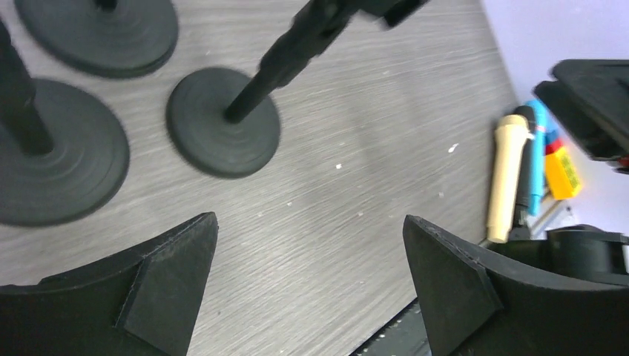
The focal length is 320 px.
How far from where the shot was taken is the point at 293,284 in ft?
1.047

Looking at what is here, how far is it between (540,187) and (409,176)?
1.014 ft

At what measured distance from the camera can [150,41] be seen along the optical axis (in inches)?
10.81

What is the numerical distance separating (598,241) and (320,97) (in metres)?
0.387

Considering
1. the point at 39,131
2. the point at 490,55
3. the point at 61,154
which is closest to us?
the point at 39,131

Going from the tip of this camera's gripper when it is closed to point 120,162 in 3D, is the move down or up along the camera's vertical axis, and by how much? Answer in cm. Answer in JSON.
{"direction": "up", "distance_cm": 3.1}

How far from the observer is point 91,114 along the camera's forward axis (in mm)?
243

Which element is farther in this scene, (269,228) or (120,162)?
(269,228)

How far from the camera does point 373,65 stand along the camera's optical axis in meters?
0.446

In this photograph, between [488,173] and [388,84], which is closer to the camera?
[388,84]

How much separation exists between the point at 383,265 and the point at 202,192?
22.7 cm

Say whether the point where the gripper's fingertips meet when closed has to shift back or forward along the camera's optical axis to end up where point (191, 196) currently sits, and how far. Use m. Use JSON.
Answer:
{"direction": "forward", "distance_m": 0.134}

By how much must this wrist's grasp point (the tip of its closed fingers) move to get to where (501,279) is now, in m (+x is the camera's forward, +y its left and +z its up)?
(-0.078, -0.045, -0.004)

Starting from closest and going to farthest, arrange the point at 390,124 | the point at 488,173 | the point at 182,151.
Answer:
the point at 182,151
the point at 390,124
the point at 488,173

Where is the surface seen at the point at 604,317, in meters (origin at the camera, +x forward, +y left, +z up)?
(0.049, -0.045, -0.021)

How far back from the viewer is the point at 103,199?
0.239m

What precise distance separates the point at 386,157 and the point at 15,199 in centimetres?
36.5

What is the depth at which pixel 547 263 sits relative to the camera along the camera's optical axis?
0.437 meters

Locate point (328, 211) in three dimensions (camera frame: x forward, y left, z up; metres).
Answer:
(0.358, -0.015, -0.036)

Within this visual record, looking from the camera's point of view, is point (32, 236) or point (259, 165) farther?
point (259, 165)

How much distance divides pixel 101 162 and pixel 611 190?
848mm

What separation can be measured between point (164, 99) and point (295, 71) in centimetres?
14.4

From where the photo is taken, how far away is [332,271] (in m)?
0.346

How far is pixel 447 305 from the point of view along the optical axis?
0.099 meters

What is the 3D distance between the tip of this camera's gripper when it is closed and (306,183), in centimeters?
20.1

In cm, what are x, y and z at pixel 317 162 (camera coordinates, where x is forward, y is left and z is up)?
(36.3, -0.4, 1.8)

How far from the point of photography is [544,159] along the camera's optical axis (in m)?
0.648
